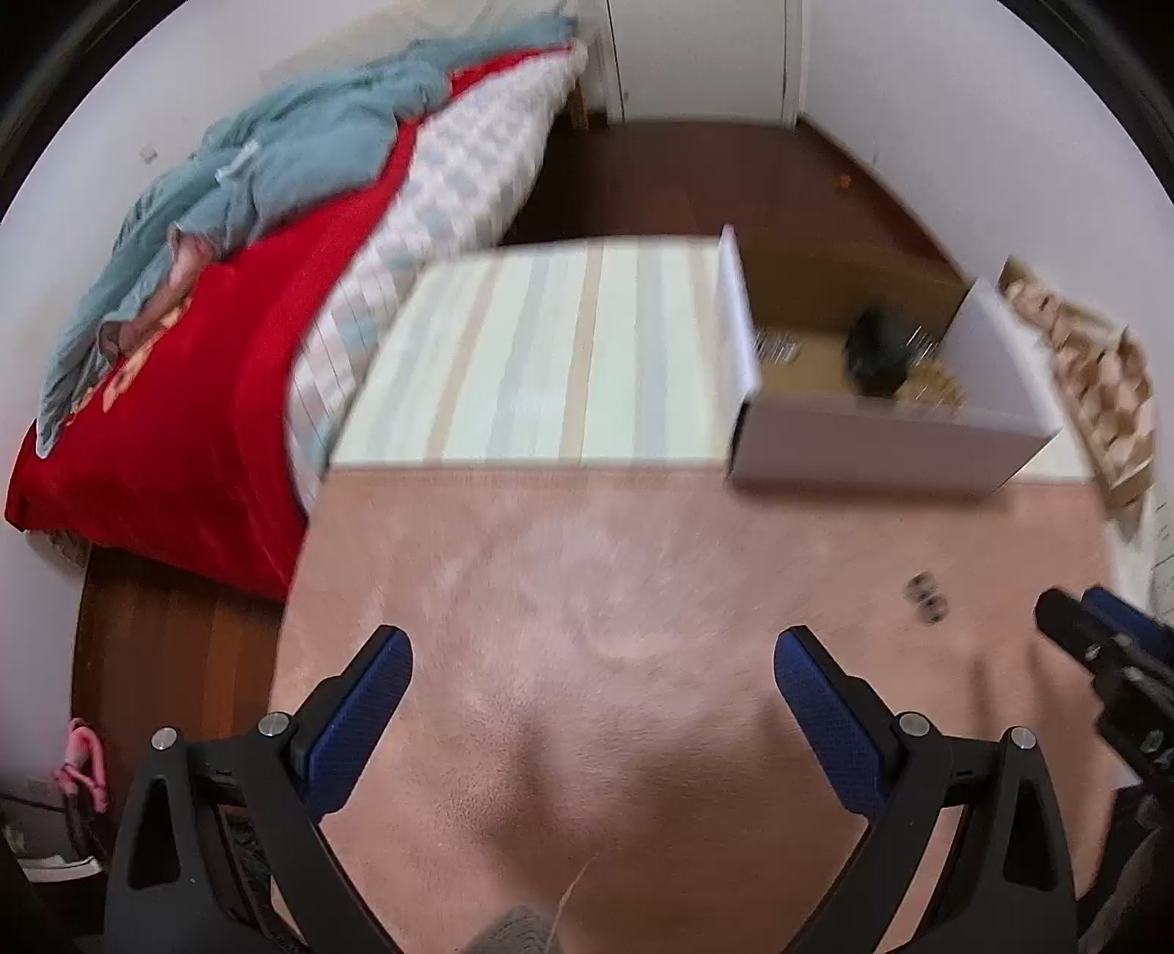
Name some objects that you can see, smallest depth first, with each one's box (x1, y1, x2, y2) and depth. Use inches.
1. small metal nut: [918, 595, 949, 625], 6.9 in
2. white cardboard box: [718, 227, 1062, 496], 6.9 in
3. small metal nut: [905, 572, 937, 602], 7.1 in
4. brown leather mat: [273, 470, 1118, 954], 7.3 in
5. black plastic part: [844, 307, 916, 398], 7.6 in

